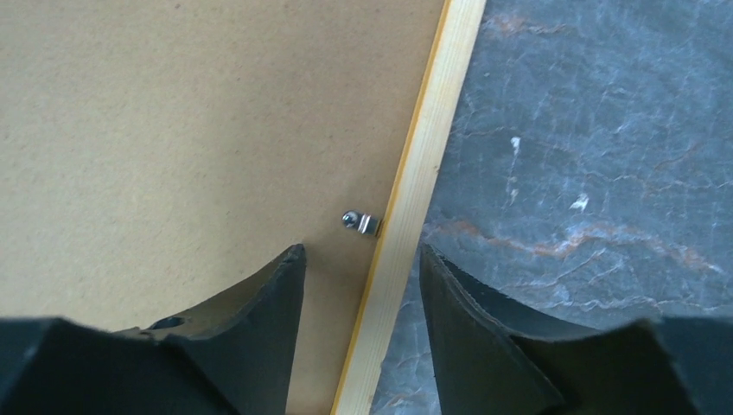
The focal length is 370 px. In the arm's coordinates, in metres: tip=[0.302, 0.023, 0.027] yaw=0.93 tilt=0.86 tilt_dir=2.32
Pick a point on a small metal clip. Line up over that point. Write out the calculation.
Small metal clip: pixel (357, 220)
Where the gripper would land: (354, 246)
Gap right in the picture ≈ 0.001 m
Gap up in the picture ≈ 0.012 m
Picture right, in the arm's axes = (cos(yaw), sin(yaw)) = (cos(0.93), sin(0.93)) = (0.598, 0.802)
Picture up, in the arm's axes = (-sin(yaw), cos(yaw)) = (-0.802, 0.598)
Move = gap right × picture right + gap up × picture up = 0.001 × (0.598, 0.802) + 0.012 × (-0.802, 0.598) = (-0.009, 0.008) m
New position = tip + move = (0.302, 0.023) + (-0.009, 0.008) = (0.293, 0.031) m
Distance to move = √((-0.009)² + 0.008²) = 0.012 m
Already lined up (within 0.02 m)? 0.012 < 0.02, so yes
